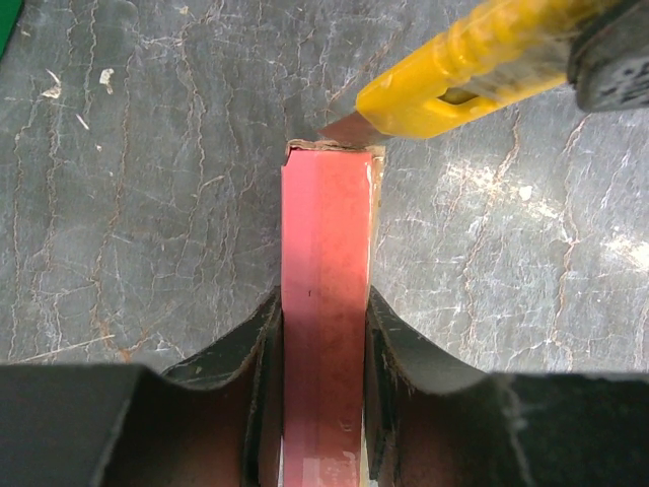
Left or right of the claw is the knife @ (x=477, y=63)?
right
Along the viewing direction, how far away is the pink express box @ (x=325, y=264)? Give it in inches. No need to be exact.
4
